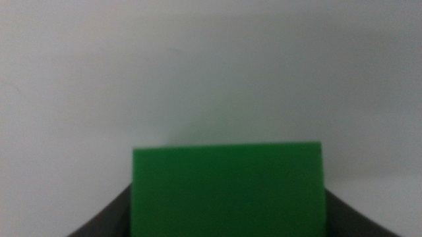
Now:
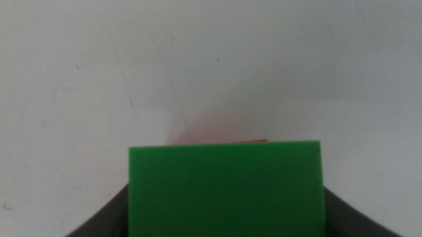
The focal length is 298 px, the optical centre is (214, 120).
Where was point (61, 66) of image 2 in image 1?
out of view
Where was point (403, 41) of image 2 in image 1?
out of view
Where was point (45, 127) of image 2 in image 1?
out of view
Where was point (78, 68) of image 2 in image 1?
out of view
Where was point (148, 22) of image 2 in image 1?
out of view
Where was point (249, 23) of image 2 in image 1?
out of view
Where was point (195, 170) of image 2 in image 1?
moved
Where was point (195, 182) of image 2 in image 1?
moved
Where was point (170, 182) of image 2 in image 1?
moved
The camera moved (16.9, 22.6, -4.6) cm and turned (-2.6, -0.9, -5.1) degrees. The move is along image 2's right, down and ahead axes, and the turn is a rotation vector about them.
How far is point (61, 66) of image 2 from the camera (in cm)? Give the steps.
In image 1: out of view, so can't triangulate
Depth by eye ≈ 17.2 cm
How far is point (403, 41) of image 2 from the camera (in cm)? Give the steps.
In image 1: out of view, so can't triangulate
Depth by eye ≈ 18.1 cm
